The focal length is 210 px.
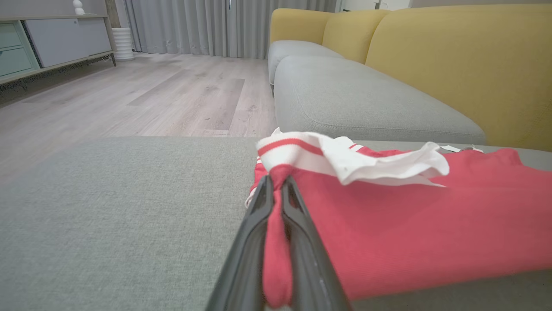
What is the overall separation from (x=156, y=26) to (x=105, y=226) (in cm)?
379.3

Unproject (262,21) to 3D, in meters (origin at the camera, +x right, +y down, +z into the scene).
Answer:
(-0.193, -2.077, 3.012)

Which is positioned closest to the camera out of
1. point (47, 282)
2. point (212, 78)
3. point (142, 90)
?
point (47, 282)

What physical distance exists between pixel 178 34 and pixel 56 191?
363.0cm

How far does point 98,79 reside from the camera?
72.04 inches

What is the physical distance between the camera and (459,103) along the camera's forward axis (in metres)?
0.71

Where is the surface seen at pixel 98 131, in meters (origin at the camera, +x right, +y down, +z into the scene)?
(-0.913, -0.169, 1.060)

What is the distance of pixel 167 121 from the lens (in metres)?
1.22

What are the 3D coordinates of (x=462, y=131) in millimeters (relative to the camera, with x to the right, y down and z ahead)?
(509, -91, 555)

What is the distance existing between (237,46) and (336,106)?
123.95 inches

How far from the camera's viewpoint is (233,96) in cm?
167.5

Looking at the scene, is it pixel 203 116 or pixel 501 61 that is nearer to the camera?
pixel 501 61

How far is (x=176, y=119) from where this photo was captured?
1.26 meters

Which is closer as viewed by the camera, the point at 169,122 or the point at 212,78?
the point at 169,122

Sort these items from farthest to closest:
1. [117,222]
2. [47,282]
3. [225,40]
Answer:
[225,40]
[117,222]
[47,282]

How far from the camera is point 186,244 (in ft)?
0.56

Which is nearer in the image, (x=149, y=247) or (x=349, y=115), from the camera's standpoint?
(x=149, y=247)

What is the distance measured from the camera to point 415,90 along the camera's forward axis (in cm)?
78.7

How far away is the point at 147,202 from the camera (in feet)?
0.69

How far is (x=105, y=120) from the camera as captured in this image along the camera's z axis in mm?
1175

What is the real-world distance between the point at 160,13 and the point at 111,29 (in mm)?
1011

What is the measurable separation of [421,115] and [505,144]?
0.879 ft

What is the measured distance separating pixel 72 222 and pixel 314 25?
2735 millimetres
